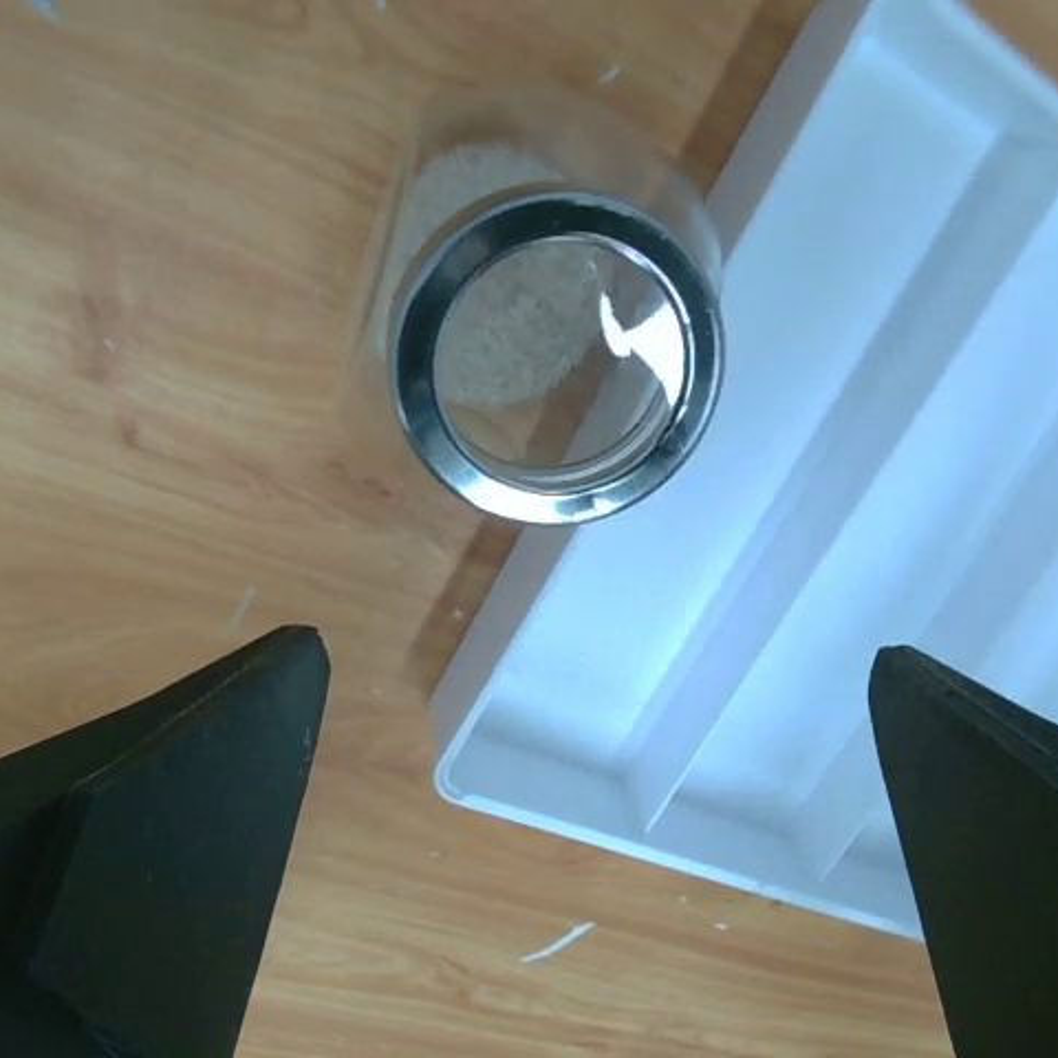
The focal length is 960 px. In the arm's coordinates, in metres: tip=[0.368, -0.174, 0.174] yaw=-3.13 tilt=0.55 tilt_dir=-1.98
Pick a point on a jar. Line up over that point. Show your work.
Jar: pixel (536, 320)
Spot straight below the gripper: (531, 530)
Offset right in the picture ≈ 0.019 m
Offset up in the picture ≈ 0.028 m
Picture right, in the arm's axes = (cos(yaw), sin(yaw)) = (cos(-3.13), sin(-3.13)) = (-1.000, -0.012)
Picture up, in the arm's axes = (-sin(yaw), cos(yaw)) = (0.012, -1.000)
Move = offset right × picture right + offset up × picture up = 0.019 × (-1.000, -0.012) + 0.028 × (0.012, -1.000) = (-0.019, -0.028) m
Goal = tip + move = (0.368, -0.174) + (-0.019, -0.028) = (0.349, -0.202) m
Length of the move = √((-0.019)² + (-0.028)²) = 0.034 m
Lined up before the move (within 0.02 m)? 0.034 ≥ 0.02, so no
